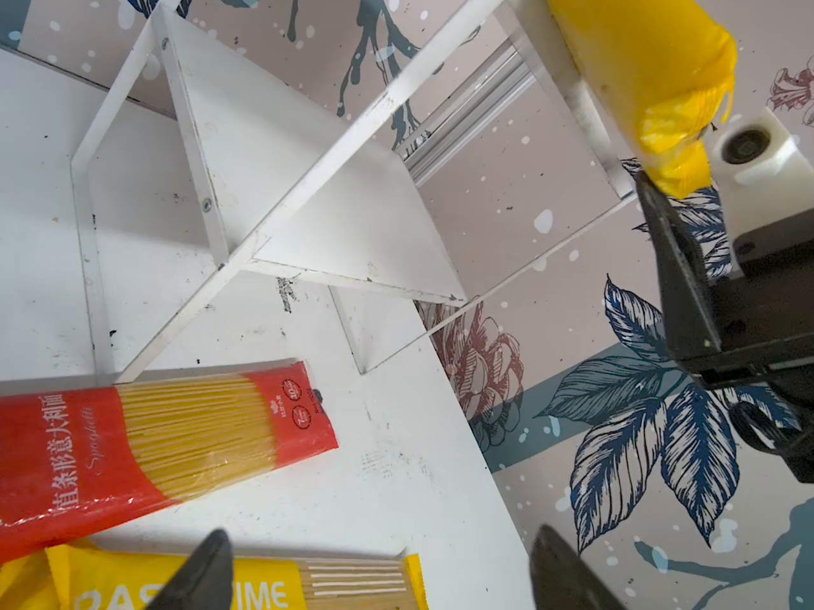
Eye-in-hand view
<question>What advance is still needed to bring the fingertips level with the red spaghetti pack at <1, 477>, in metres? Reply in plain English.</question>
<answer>The forward offset of the red spaghetti pack at <1, 477> from the gripper's fingertips along the approach axis is 0.097 metres.</answer>
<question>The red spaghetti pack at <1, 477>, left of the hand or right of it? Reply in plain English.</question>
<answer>To center on the red spaghetti pack at <1, 477>, the arm must translate left.</answer>
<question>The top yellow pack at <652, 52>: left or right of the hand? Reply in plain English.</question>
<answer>To line up with the top yellow pack at <652, 52>, the gripper must shift right.</answer>
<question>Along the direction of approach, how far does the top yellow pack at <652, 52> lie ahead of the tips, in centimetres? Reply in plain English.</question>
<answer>In the gripper's forward direction, the gap from the tips to the top yellow pack at <652, 52> measures 8.4 centimetres.</answer>
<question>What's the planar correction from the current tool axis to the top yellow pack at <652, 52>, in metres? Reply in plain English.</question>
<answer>The sideways and vertical offset from the gripper's axis to the top yellow pack at <652, 52> is 0.084 metres to the right and 0.092 metres up.</answer>
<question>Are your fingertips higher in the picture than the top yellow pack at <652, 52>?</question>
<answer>No.</answer>
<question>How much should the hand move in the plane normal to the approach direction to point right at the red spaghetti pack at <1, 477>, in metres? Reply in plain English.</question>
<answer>Aligning the claw with the red spaghetti pack at <1, 477> in the end effector's frame takes 0.188 metres to the left and 0.084 metres down.</answer>
